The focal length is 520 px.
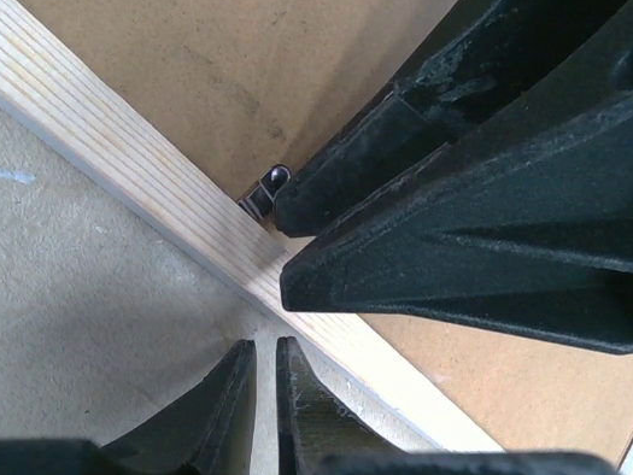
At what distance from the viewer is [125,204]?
116 mm

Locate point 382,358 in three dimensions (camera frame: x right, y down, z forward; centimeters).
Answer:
(2.2, 4.1, 17.6)

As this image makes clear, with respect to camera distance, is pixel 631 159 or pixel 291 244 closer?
pixel 631 159

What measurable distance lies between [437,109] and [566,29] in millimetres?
29

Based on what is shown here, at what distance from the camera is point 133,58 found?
11.1 cm

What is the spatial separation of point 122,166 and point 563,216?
3.44 inches

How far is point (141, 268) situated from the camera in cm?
13.1

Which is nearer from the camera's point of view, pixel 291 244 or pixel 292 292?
pixel 292 292

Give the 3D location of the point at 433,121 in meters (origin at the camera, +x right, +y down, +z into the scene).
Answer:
(0.026, -0.026, 0.119)

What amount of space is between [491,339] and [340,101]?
12.4 cm

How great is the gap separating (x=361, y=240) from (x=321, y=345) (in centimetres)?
6.9

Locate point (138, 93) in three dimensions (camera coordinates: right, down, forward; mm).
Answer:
(-39, -31, 113)

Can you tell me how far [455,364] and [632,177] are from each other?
12.6 centimetres

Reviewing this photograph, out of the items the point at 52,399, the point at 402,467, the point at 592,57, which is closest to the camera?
the point at 402,467

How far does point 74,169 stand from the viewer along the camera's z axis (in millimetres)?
117

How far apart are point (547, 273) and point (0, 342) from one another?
0.121 meters

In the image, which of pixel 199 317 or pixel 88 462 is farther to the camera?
pixel 199 317

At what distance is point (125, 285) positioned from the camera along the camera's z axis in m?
0.129

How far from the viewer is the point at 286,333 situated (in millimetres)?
159

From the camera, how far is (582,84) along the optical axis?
8.0 cm

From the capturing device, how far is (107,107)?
0.107m

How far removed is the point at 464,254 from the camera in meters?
0.103

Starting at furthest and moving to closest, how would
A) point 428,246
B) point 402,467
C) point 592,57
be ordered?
1. point 428,246
2. point 592,57
3. point 402,467
